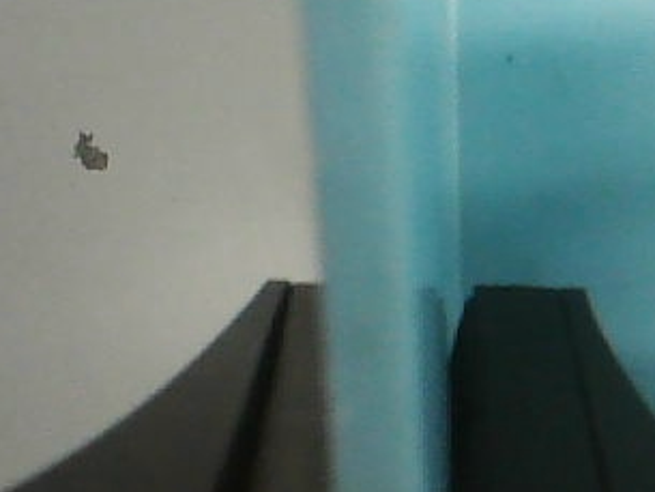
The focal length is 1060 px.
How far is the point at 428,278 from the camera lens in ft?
0.362

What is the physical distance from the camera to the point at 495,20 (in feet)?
0.490

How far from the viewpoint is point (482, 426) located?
0.086 meters

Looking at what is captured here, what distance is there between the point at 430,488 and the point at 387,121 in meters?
0.027

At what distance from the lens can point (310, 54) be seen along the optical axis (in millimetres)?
210

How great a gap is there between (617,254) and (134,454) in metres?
0.094

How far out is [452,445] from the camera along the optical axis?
0.089m

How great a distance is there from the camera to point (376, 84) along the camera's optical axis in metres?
0.095

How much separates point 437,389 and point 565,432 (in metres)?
0.012

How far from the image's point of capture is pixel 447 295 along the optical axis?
0.134 m

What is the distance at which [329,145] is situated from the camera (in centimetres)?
17.3

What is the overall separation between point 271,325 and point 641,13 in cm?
7.7

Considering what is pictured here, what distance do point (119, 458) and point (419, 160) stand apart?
54 millimetres

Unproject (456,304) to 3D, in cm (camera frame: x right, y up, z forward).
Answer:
(1.7, -0.8, 14.4)

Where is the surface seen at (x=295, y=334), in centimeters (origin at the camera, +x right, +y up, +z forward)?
(-0.3, -0.8, 10.4)

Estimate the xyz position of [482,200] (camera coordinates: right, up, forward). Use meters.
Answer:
(0.023, 0.007, 0.157)

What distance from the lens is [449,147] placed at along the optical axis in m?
0.152
